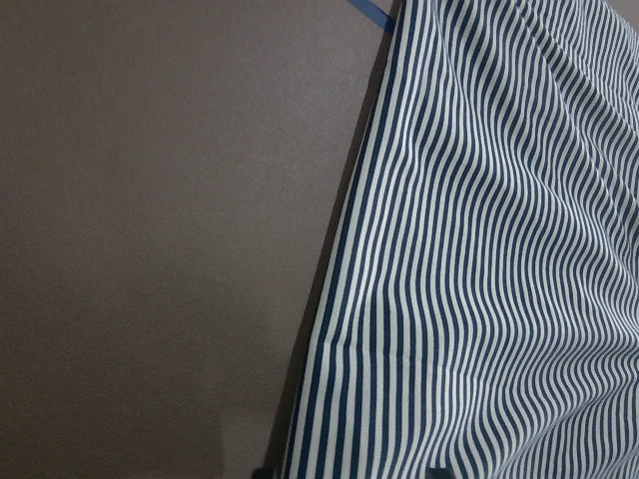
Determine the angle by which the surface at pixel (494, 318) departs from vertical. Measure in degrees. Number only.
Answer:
68
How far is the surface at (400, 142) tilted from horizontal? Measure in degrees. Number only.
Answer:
8
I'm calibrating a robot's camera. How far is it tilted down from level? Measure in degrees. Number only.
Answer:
57
